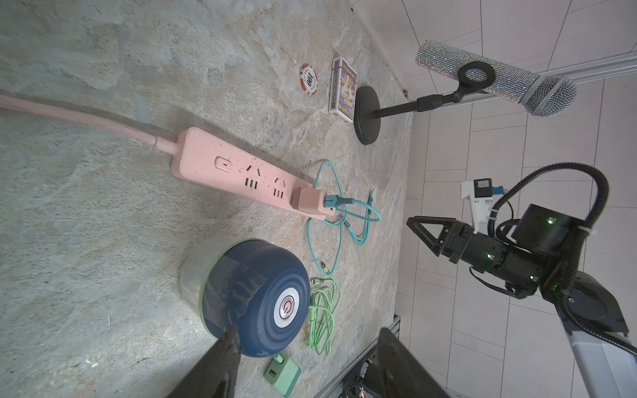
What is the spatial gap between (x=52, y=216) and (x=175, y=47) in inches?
6.31

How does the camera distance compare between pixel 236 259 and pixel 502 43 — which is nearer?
pixel 236 259

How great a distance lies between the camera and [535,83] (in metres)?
0.314

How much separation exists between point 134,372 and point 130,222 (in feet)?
0.411

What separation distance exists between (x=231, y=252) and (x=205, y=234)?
0.068m

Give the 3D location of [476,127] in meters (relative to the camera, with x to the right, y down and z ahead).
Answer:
(0.530, -0.242, 0.701)

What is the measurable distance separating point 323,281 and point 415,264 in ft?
1.723

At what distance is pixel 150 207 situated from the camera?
19.6 centimetres

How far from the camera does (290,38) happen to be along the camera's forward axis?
30.9 centimetres

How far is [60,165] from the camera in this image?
154mm

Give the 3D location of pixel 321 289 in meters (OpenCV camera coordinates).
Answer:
(0.024, 0.139, 0.410)

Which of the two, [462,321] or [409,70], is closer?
[409,70]

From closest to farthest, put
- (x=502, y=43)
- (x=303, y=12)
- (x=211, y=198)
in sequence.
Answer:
(x=211, y=198)
(x=303, y=12)
(x=502, y=43)

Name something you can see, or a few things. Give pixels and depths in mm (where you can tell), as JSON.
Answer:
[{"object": "clear bowl", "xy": [193, 278]}, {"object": "pink adapter", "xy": [311, 203], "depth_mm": 268}]

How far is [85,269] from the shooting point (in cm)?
16.7

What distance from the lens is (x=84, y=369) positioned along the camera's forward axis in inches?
6.68

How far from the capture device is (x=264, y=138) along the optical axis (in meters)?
0.286

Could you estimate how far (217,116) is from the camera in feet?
0.777
